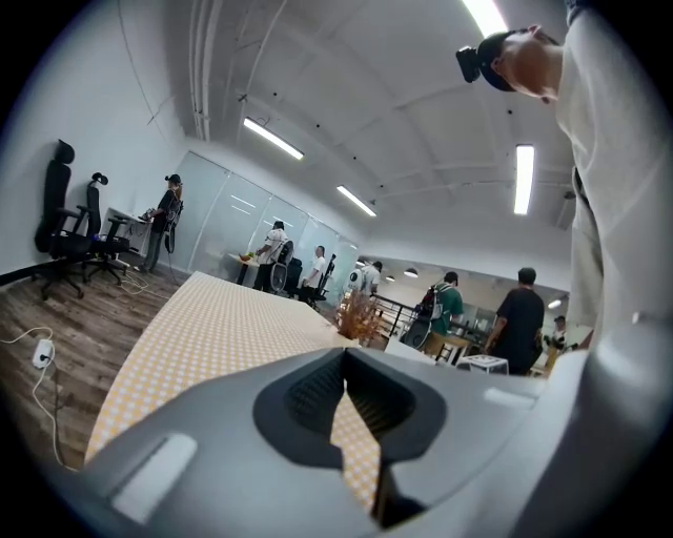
(1) In this picture, how far from the camera is the surface at (371,170)?
Solution: 3.40 meters
(2) Compare the surface at (375,149) with the surface at (289,198): which one is closer to the camera?
Solution: The surface at (375,149)
(3) the depth at the surface at (467,232)?
Solution: 2.93 meters
(4) Could you tell me how far apart the surface at (371,170) and the surface at (250,251) really are?
Solution: 3.39 meters
(5) Do you think the surface at (462,167) or the surface at (333,137) is closer to the camera?
Solution: The surface at (462,167)
(6) Work out how far the surface at (250,251) is from the camera's viewpoint.
Solution: 3.29 meters
